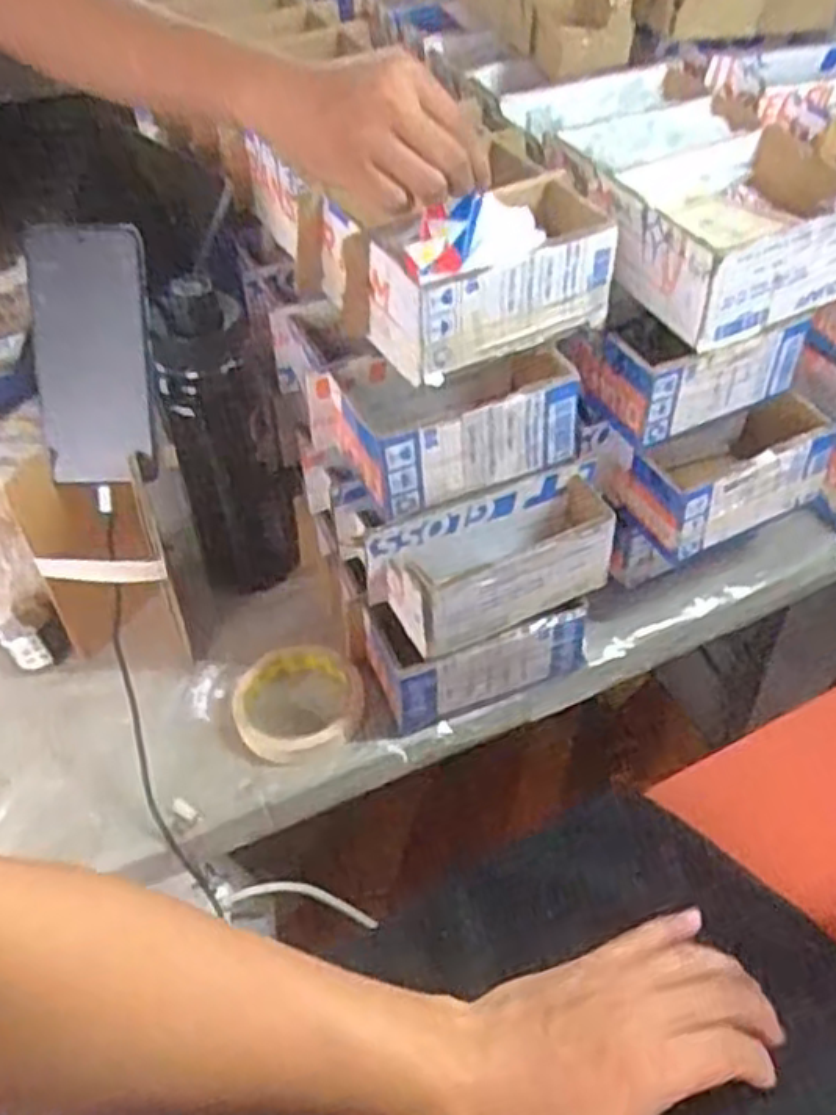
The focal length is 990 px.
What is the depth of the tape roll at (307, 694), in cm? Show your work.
Edges: (230, 705), (363, 705)
Real size: about 10.2 cm
Size in pixels = 363 - 230 = 133 px
Distance from the camera = focal length * real size / size in pixels = 990 * 10.2 / 133 = 75.9 cm
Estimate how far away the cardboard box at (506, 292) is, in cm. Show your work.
Edges: (368, 324), (616, 231)
Real size: about 17.9 cm
Size in pixels = sqrt((616 - 368)^2 + (324 - 231)^2) = 265 px
Distance from the camera = focal length * real size / size in pixels = 990 * 17.9 / 265 = 66.9 cm
